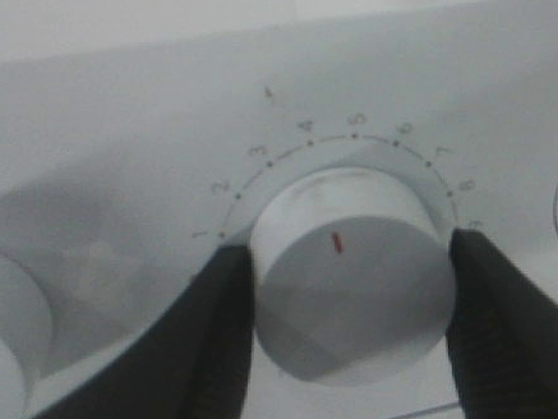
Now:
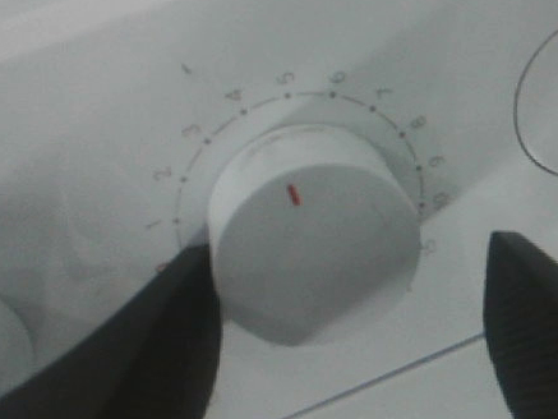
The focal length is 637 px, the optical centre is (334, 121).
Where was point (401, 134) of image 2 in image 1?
[449, 193]
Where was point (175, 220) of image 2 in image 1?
[221, 234]
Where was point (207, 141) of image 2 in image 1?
[270, 164]
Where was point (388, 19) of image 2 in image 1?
[463, 84]
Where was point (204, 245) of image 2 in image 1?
[242, 264]
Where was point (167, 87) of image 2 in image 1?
[246, 107]
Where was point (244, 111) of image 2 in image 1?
[311, 143]
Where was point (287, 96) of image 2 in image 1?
[354, 136]
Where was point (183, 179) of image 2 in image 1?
[238, 196]
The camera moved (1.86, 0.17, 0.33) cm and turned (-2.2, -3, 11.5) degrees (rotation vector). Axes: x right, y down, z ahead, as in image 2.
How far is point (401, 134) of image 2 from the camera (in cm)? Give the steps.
In image 1: (449, 193)
Lens distortion: small
Corrected for the turn = (449, 193) rotated by (2.2, 3, -11.5) degrees = (493, 141)
Disparity in x = 493 - 401 = 92 px
Pixels from centre = 493 - 334 = 159 px
Depth = (focal length * move right - pixels from centre * move ahead) / disparity = (637 * 1.86 - 159 * 0.33) / 92 = (1184.82 - 52.47) / 92 = 1132.35 / 92 = 12.3 cm
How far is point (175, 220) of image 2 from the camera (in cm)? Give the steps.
In image 1: (221, 234)
Lens distortion: small
Corrected for the turn = (221, 234) rotated by (2.2, 3, -11.5) degrees = (277, 225)
Disparity in x = 277 - 175 = 102 px
Pixels from centre = 277 - 334 = -57 px
Depth = (focal length * move right - pixels from centre * move ahead) / disparity = (637 * 1.86 - (-57) * 0.33) / 102 = (1184.82 - (-18.81)) / 102 = 1203.63 / 102 = 11.8 cm
